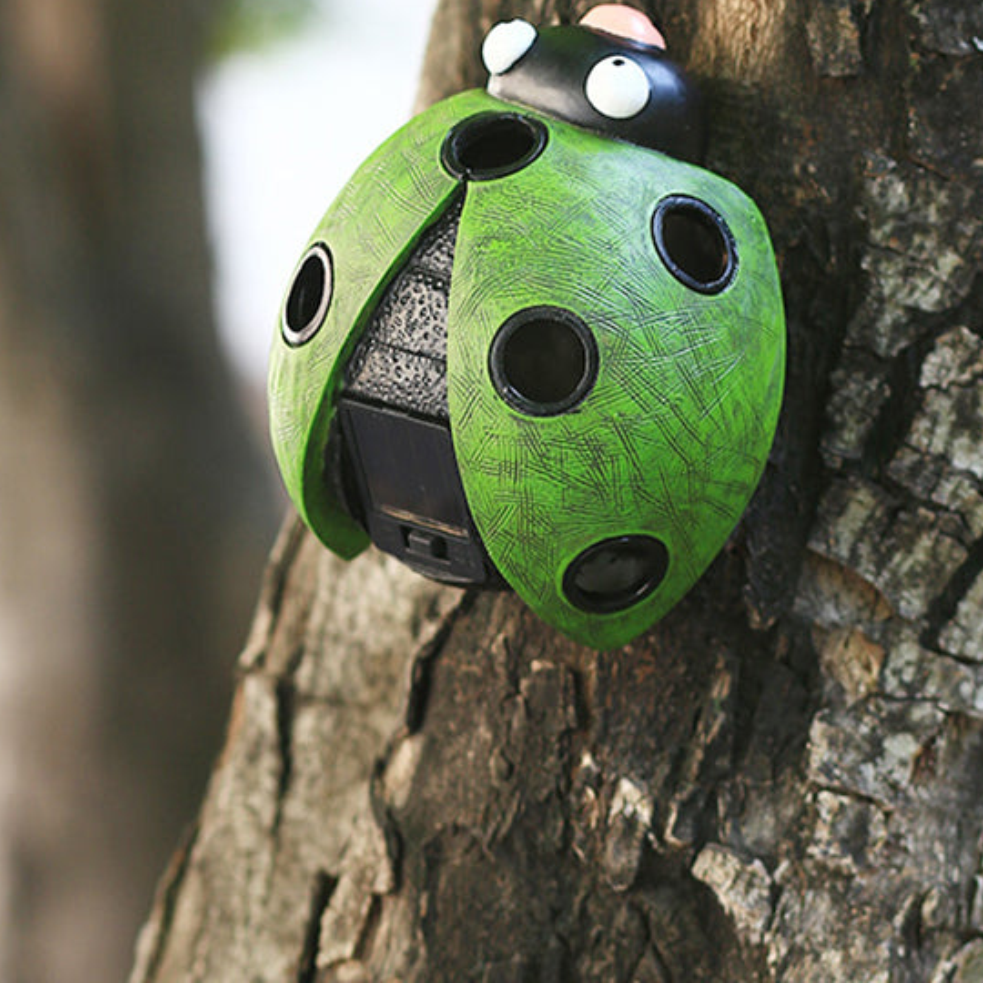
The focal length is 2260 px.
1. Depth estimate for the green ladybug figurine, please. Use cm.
54.3 centimetres
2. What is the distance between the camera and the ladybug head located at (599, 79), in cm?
54.6 centimetres
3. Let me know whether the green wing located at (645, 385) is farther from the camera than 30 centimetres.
yep
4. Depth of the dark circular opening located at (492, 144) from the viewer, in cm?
57.4 centimetres
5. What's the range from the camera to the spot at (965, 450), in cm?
58.0 centimetres
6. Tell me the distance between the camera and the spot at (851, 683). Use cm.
58.3 centimetres
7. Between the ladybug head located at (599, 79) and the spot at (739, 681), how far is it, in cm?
16.3 centimetres
